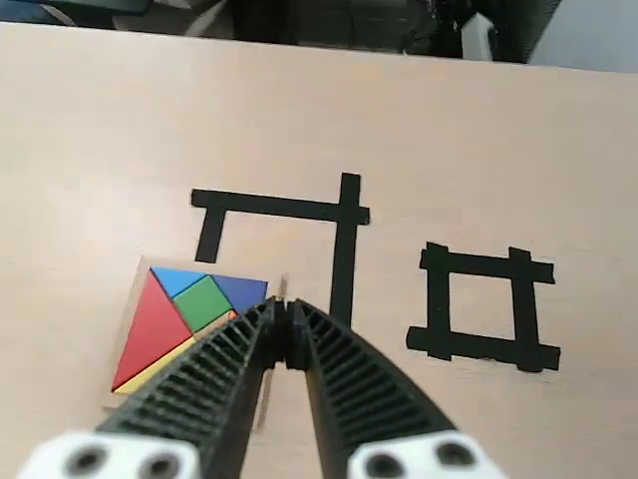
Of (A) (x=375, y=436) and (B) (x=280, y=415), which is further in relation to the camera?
(B) (x=280, y=415)

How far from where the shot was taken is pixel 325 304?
14.35 inches

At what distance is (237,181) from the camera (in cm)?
41.4

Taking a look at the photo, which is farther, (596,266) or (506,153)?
(506,153)

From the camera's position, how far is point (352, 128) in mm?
433

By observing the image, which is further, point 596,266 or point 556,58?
point 556,58

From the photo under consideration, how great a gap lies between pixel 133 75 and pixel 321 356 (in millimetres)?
454

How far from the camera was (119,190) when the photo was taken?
16.35 inches

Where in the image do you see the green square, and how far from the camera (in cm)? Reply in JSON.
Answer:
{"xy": [204, 302], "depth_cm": 36.8}

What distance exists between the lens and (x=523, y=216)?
1.282 feet

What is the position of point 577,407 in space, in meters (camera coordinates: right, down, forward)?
(0.192, 0.127, 0.331)

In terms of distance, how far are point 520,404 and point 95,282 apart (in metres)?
0.348

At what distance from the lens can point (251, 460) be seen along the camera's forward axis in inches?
12.65

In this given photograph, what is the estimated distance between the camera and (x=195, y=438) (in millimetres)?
79

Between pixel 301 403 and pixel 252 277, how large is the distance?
0.347 ft

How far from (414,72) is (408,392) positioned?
1.394 ft

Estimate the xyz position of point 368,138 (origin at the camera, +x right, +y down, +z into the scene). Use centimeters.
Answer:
(5.2, -9.0, 42.8)

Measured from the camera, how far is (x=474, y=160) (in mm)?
414
